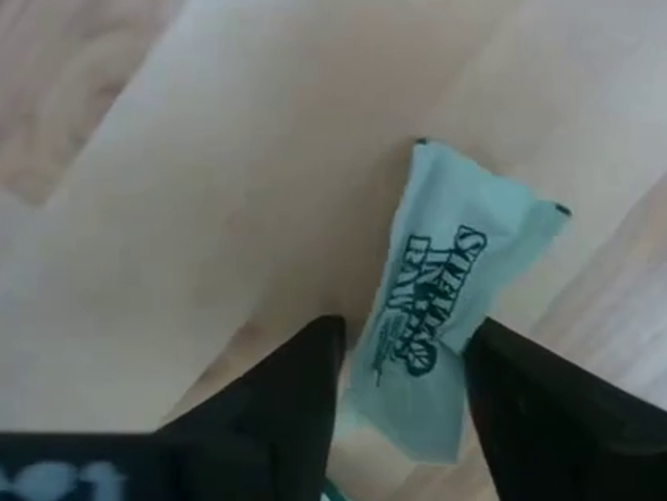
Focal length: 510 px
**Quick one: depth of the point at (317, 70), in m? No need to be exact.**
0.08 metres

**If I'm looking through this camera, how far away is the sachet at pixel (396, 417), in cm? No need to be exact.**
10 centimetres

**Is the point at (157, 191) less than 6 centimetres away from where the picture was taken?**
nope

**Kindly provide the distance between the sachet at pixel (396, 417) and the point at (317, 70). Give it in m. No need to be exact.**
0.06 metres

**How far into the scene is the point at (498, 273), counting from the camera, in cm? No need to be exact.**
9 centimetres

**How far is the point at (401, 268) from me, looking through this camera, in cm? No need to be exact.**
9 centimetres

